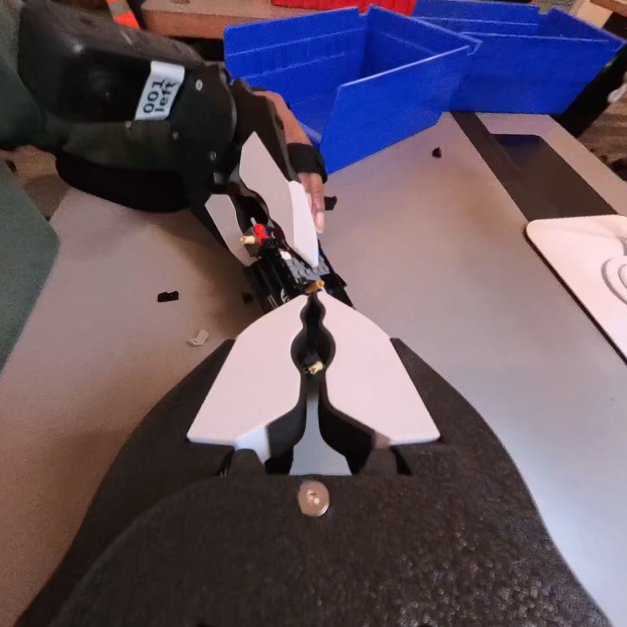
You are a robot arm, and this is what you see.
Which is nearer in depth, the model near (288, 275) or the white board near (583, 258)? The model.
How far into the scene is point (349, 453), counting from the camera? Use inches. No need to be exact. I'd say 3 inches.
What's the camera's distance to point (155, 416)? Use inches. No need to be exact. Depth: 3 inches.
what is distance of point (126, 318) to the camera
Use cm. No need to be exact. Looks like 23 centimetres.
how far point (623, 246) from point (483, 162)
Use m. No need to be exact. About 0.20 metres apart.
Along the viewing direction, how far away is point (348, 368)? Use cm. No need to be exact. Roughly 8 centimetres from the viewpoint.
